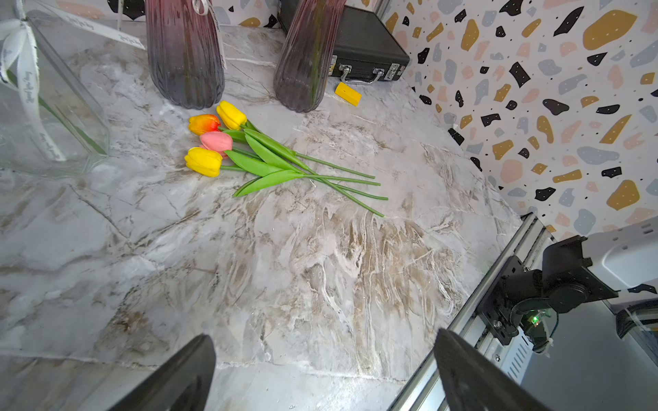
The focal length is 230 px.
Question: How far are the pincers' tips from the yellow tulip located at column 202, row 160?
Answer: Looks like 11.5 in.

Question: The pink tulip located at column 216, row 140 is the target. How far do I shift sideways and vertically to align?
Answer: Shift it 5.9 in left and 1.1 in up.

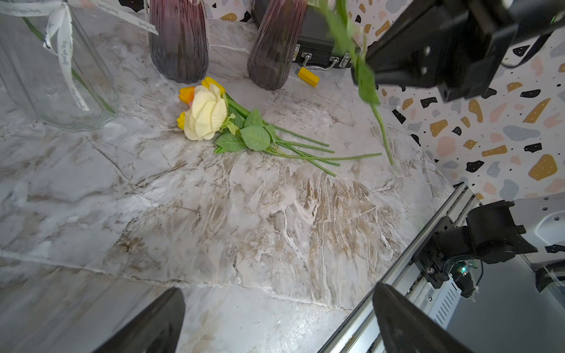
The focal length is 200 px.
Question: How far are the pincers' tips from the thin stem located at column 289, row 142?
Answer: Looks like 13.9 in.

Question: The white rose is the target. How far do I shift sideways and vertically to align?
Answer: Shift it 4.1 in left and 1.7 in up.

